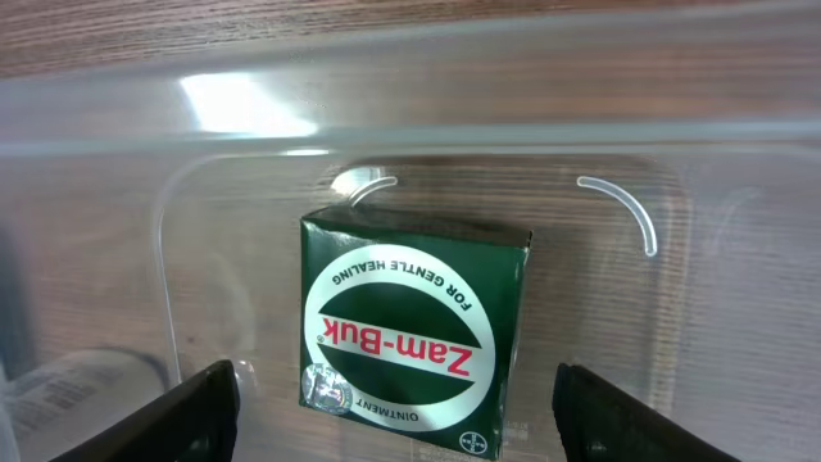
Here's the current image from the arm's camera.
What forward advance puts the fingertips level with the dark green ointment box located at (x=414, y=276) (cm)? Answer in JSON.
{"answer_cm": 2.3}

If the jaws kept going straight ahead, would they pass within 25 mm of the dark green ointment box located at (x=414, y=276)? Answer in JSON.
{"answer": true}

